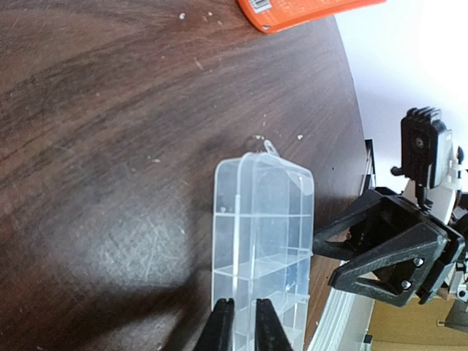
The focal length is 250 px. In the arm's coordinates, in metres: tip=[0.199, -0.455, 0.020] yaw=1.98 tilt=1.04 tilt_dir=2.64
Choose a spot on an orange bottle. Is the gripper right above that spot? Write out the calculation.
Orange bottle: pixel (272, 16)
Spot straight below the gripper: (243, 310)
Error right in the picture: about 0.021 m
Error up in the picture: about 0.158 m
Picture right, in the arm's axes = (cos(yaw), sin(yaw)) = (cos(1.98), sin(1.98)) = (-0.398, 0.917)
Picture up, in the arm's axes = (-sin(yaw), cos(yaw)) = (-0.917, -0.398)
Move = error right * picture right + error up * picture up = 0.021 * (-0.398, 0.917) + 0.158 * (-0.917, -0.398) = (-0.153, -0.044) m
Target = tip + move = (0.199, -0.455) + (-0.153, -0.044) = (0.046, -0.499) m
Distance to move = sqrt((-0.153)^2 + (-0.044)^2) = 0.159 m
Lined up (within 0.02 m)? 0.159 >= 0.02, so no
